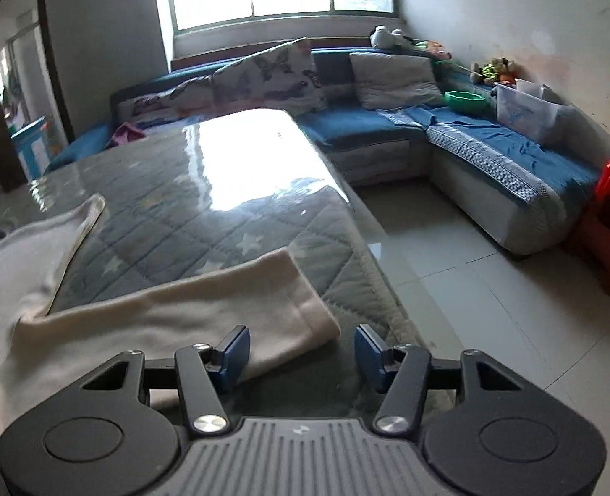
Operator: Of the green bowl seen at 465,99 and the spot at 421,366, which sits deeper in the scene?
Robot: The green bowl seen at 465,99, it's more distant.
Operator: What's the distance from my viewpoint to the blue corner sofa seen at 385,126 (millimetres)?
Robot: Close to 1485 mm.
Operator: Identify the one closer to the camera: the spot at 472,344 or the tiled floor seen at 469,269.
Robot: Going with the spot at 472,344.
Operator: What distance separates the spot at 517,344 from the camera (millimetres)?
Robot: The camera is 849 mm from the spot at 517,344.
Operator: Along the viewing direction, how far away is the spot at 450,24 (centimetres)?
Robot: Maybe 180.4 cm.
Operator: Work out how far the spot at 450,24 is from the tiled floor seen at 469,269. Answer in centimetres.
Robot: roughly 201.9 cm
